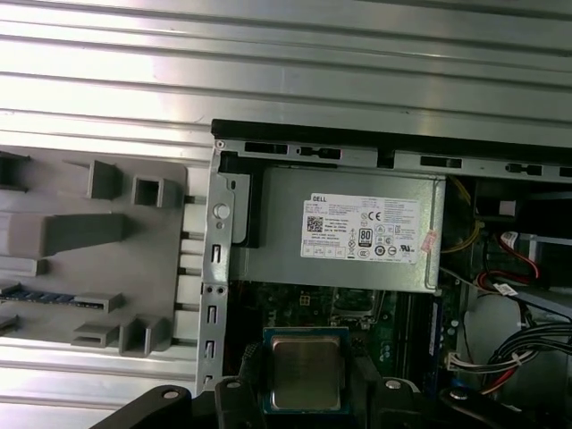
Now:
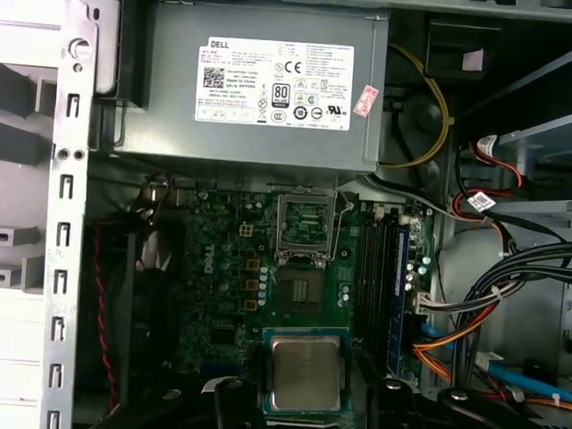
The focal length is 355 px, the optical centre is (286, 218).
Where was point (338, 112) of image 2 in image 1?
[408, 249]
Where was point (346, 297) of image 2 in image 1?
[387, 354]
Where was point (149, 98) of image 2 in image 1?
[266, 240]
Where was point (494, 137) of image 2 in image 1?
[516, 234]
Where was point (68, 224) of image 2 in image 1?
[213, 342]
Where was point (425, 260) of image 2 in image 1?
[454, 323]
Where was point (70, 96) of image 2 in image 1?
[213, 246]
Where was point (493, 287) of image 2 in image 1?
[513, 354]
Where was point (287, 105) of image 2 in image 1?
[370, 245]
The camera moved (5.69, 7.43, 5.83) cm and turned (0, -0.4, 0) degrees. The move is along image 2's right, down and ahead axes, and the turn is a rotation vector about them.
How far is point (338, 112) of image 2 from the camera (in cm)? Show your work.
Same point in image 1: (408, 249)
Lens distortion: small
With the camera's turn undone = (408, 249) rotated by (0, 0.4, 0) degrees = (411, 249)
Disparity in y = 249 - 112 = 137 px
Pixels from centre = 249 - 218 = 31 px
Depth = (focal length × move down - pixels from centre × move ahead) / disparity = (355 × 7.43 - 31 × 5.83) / 137 = (2637.65 - 180.73) / 137 = 2456.92 / 137 = 17.9 cm
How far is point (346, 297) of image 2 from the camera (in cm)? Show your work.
Same point in image 1: (387, 354)
Lens distortion: small
With the camera's turn undone = (387, 354) rotated by (0, 0.4, 0) degrees = (390, 354)
Disparity in y = 354 - 297 = 57 px
Pixels from centre = 354 - 218 = 136 px
Depth = (focal length × move down - pixels from centre × move ahead) / disparity = (355 × 7.43 - 136 × 5.83) / 57 = (2637.65 - 792.88) / 57 = 1844.77 / 57 = 32.4 cm
